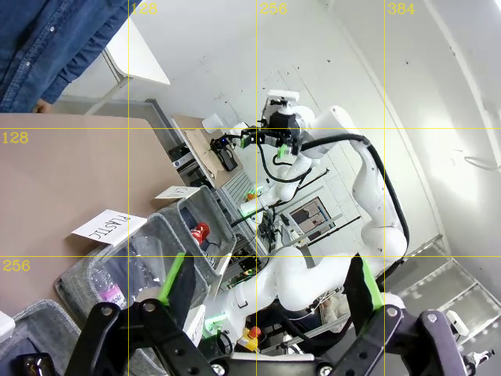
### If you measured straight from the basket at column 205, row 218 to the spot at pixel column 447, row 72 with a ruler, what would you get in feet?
6.8

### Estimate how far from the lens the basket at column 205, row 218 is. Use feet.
3.1

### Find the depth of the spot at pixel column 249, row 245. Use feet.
7.0

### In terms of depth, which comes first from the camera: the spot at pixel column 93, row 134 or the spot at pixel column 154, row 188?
spot at pixel column 93, row 134

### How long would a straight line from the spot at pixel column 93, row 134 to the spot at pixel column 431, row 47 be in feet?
7.5

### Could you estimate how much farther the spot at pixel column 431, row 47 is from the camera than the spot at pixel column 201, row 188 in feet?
2.6

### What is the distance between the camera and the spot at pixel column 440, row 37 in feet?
4.9

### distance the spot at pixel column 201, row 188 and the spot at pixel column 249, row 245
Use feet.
4.3

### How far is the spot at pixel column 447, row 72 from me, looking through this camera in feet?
5.5

